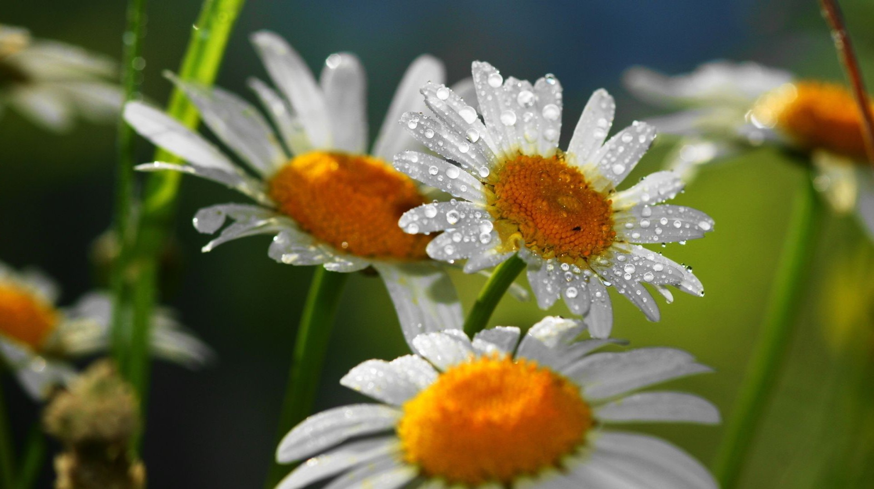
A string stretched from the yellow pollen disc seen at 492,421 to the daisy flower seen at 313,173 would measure thirty-nine millimetres.
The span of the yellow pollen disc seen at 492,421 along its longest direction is sixteen millimetres.
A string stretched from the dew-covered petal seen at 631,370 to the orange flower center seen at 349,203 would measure thirty-five millimetres.
